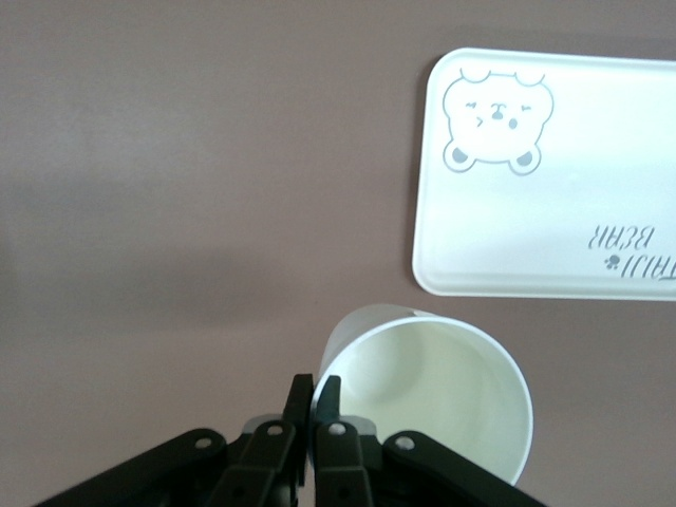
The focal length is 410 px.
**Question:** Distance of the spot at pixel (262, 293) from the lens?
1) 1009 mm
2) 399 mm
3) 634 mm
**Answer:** 2) 399 mm

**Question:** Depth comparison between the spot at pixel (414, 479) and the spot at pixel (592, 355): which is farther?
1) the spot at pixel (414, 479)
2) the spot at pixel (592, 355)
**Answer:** 2) the spot at pixel (592, 355)

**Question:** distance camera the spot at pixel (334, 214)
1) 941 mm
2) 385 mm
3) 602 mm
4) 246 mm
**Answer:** 2) 385 mm

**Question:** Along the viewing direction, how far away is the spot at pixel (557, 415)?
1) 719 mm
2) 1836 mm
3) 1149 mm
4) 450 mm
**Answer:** 4) 450 mm

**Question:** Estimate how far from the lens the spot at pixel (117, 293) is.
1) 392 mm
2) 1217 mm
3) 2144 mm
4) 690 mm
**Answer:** 1) 392 mm

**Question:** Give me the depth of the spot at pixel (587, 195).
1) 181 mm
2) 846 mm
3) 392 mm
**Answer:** 3) 392 mm

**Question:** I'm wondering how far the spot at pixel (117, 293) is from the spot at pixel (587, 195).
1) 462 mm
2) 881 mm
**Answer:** 1) 462 mm

